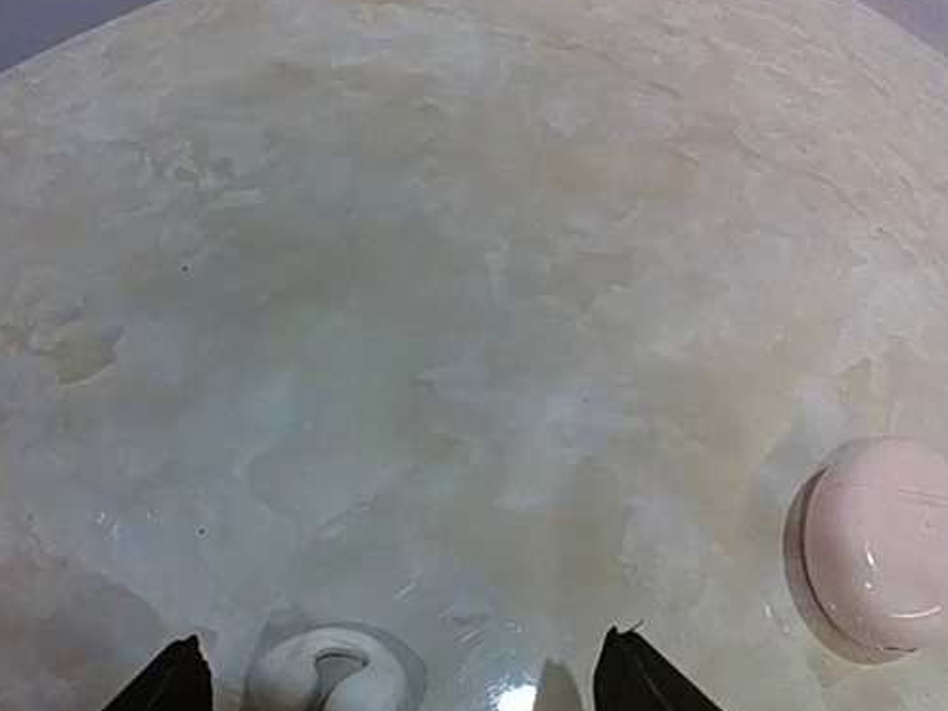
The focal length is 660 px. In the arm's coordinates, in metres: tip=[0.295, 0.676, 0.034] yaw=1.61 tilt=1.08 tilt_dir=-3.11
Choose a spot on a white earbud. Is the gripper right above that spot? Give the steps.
White earbud: at (338, 692)
Spot straight below the gripper: (403, 688)
Error right in the image: about -0.012 m
Error up in the image: about -0.001 m
Image right, in the arm's axes = (cos(yaw), sin(yaw)) = (cos(1.61), sin(1.61)) = (-0.039, 0.999)
Image up, in the arm's axes = (-sin(yaw), cos(yaw)) = (-0.999, -0.039)
Move = error right * image right + error up * image up = -0.012 * (-0.039, 0.999) + (-0.001) * (-0.999, -0.039) = (0.001, -0.012) m
Target = tip + move = (0.295, 0.676) + (0.001, -0.012) = (0.296, 0.664) m
Distance to move = sqrt(0.001^2 + (-0.012)^2) = 0.012 m
Lined up (within 0.02 m)? 0.012 < 0.02, so yes
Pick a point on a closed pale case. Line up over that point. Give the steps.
Closed pale case: at (891, 543)
Spot straight below the gripper: (403, 688)
Error right in the image: about 0.103 m
Error up in the image: about 0.013 m
Image right, in the arm's axes = (cos(yaw), sin(yaw)) = (cos(1.61), sin(1.61)) = (-0.039, 0.999)
Image up, in the arm's axes = (-sin(yaw), cos(yaw)) = (-0.999, -0.039)
Move = error right * image right + error up * image up = 0.103 * (-0.039, 0.999) + 0.013 * (-0.999, -0.039) = (-0.017, 0.102) m
Target = tip + move = (0.295, 0.676) + (-0.017, 0.102) = (0.278, 0.778) m
Distance to move = sqrt((-0.017)^2 + 0.102^2) = 0.103 m
Lined up before moving (within 0.02 m)? 0.103 >= 0.02, so no
